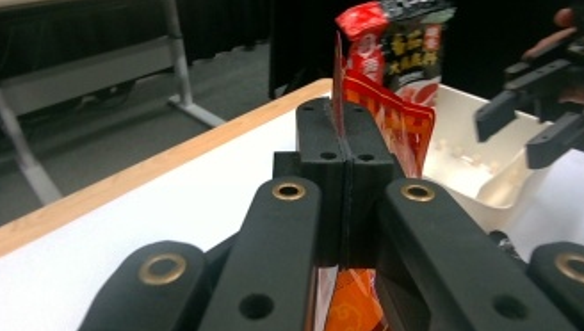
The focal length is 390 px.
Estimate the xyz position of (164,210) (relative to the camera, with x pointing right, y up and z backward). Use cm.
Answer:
(-14.8, -5.2, -45.6)

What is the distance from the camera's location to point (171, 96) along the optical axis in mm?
2136

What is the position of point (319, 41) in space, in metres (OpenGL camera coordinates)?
(0.115, 0.516, -1.588)

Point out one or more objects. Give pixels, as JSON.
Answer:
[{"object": "bin", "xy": [495, 171]}, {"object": "orange packet", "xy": [385, 123]}]

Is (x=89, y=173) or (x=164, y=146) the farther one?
(x=164, y=146)

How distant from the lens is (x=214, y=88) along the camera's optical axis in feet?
7.469

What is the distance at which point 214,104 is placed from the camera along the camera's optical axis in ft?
6.907

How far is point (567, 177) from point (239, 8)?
2.438m

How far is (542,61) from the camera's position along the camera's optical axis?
296 millimetres

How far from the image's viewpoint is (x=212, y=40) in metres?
2.556

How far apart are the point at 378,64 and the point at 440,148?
17.0cm

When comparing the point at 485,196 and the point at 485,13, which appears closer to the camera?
the point at 485,196

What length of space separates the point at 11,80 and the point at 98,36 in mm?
619

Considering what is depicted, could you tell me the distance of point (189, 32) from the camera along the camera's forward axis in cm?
242.2

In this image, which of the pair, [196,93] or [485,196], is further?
[196,93]

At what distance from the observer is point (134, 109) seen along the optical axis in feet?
6.860

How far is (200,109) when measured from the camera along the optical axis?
6.550ft

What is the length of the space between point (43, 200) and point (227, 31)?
1612 mm
